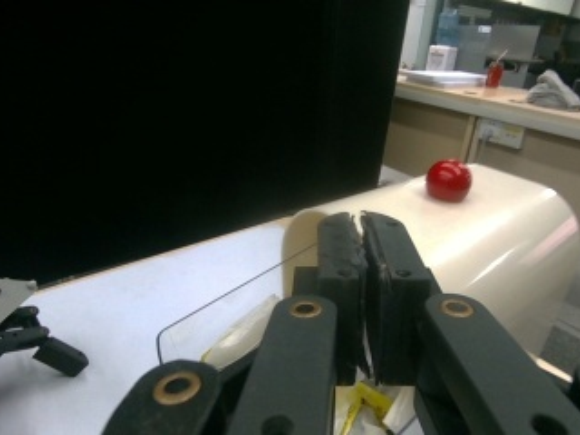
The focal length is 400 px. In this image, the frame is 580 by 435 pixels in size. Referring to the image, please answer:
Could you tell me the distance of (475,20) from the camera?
4242 millimetres

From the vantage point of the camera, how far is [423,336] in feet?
0.229

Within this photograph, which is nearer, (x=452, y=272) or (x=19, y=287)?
(x=452, y=272)

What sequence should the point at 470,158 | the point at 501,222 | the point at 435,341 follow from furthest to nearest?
the point at 470,158
the point at 501,222
the point at 435,341

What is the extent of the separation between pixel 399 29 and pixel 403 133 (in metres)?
0.548

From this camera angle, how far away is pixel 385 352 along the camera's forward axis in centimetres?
7.9

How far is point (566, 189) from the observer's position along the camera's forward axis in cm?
129.8

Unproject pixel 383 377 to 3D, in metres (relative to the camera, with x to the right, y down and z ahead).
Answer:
(0.019, 0.033, 0.080)

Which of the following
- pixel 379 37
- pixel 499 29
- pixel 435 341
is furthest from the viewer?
pixel 499 29

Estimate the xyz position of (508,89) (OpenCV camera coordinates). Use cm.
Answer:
(100.0, -58.6, 172.4)

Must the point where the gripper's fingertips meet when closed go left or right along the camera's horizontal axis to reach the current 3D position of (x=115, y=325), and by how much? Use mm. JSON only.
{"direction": "left", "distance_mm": 202}

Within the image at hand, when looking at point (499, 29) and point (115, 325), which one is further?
point (499, 29)

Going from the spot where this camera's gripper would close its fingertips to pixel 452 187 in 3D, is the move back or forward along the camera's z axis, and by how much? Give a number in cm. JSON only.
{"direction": "forward", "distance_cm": 10.4}

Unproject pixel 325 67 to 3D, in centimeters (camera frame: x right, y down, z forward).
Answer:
(10.7, -44.8, 117.4)

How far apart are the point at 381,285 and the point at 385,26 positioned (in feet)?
4.432

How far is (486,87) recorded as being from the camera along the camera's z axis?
1772 mm

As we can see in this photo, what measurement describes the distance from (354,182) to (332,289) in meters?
1.386

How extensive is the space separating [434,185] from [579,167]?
136.6 centimetres

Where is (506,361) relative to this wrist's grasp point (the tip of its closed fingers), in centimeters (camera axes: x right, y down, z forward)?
(1.4, 1.5, -5.6)

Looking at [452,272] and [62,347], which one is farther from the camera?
[62,347]

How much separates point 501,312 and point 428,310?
5.29 inches

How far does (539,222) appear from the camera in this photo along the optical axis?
21.6cm

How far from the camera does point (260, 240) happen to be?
0.600 meters

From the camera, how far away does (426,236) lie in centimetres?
18.2

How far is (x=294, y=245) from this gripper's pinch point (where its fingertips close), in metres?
0.139

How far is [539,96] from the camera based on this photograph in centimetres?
140.0

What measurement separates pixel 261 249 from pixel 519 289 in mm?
417
